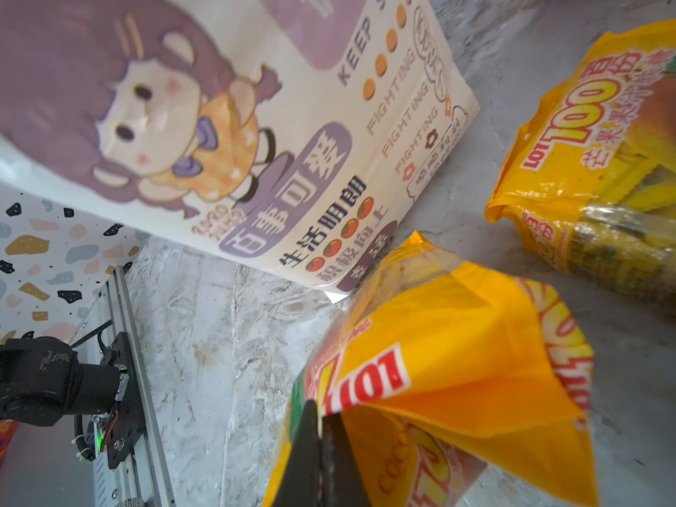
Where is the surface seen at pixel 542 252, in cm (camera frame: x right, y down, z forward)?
(13.2, 0.0, 19.2)

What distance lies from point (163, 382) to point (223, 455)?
159mm

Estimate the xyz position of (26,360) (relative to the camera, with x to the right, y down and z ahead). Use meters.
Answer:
(-0.379, 0.122, 0.320)

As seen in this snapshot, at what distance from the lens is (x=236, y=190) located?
138 mm

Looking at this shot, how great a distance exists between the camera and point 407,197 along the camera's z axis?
239 mm

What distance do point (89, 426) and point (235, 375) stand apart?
1.063 feet

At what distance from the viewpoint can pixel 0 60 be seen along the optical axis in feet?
0.247

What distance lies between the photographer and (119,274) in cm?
60.4

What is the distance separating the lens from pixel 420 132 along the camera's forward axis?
204 mm

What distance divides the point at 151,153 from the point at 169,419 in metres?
0.360

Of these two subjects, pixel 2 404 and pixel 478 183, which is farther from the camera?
pixel 2 404

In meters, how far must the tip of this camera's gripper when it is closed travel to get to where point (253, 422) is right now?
0.226

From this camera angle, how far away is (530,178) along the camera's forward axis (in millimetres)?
174

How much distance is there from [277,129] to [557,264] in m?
0.183

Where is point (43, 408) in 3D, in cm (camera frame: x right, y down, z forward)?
(-36.2, 17.9, 32.5)

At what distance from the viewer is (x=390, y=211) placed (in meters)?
0.230

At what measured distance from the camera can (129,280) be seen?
563mm

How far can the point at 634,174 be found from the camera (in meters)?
0.147

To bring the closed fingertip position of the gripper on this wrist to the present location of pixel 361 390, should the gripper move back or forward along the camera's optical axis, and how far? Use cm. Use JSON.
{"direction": "back", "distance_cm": 2.1}

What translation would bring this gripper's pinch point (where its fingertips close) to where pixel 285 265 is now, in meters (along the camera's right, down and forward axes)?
(-0.029, -0.042, 0.095)

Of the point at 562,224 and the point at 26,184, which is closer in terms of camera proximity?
the point at 26,184

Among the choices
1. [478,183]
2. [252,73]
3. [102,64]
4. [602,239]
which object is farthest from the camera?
[478,183]

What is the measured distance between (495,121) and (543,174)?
118 mm

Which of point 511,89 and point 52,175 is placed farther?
point 511,89

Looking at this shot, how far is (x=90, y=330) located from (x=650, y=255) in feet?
2.666

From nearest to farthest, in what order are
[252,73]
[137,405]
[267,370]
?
[252,73]
[267,370]
[137,405]

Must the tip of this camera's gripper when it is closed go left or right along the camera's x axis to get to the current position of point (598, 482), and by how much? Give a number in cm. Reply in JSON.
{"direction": "right", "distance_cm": 14.1}
